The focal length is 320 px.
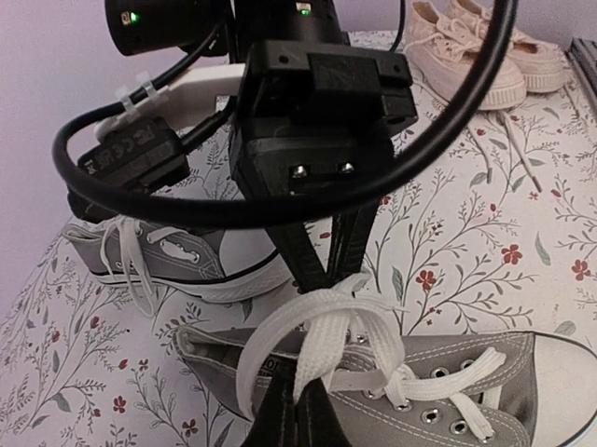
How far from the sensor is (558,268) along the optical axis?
18.4cm

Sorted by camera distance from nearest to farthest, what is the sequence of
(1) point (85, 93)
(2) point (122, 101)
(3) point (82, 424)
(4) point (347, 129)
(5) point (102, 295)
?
(2) point (122, 101)
(4) point (347, 129)
(3) point (82, 424)
(5) point (102, 295)
(1) point (85, 93)

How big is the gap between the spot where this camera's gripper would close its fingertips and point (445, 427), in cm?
9.1

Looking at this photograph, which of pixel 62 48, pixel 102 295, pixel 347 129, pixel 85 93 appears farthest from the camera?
pixel 85 93

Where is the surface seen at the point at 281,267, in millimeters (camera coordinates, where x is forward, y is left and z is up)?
(226, 10, -35)

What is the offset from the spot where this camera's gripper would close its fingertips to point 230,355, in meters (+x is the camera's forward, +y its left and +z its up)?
(0.067, 0.036, -0.023)

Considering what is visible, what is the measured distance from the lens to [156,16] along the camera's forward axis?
0.434ft

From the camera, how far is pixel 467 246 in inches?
8.82

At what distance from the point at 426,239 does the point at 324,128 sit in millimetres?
156

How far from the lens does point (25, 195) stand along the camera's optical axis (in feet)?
1.200

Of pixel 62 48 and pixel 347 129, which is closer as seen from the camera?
pixel 347 129

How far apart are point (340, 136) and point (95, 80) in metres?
0.509

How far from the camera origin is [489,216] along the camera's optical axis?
0.765 ft

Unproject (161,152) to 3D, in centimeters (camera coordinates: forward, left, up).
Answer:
(11.4, 5.2, 2.6)

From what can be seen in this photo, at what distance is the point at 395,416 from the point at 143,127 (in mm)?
172

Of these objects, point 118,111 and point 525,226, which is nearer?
point 118,111

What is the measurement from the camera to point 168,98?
11.5 cm

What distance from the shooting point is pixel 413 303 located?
211mm

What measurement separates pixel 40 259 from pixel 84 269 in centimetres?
15.1

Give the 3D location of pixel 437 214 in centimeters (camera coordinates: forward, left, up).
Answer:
(25.1, -12.0, 0.4)

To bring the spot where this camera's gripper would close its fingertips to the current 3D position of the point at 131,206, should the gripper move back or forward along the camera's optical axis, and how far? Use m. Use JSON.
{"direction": "back", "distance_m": 0.027}

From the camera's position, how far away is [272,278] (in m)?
0.228

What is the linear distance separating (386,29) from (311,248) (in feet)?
2.030

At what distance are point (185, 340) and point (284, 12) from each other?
17.7 cm

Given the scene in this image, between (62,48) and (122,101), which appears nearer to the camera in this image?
(122,101)

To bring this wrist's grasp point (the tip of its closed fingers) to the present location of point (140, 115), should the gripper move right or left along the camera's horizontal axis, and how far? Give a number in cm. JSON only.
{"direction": "left", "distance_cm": 6.3}

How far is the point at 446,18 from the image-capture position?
36.3cm
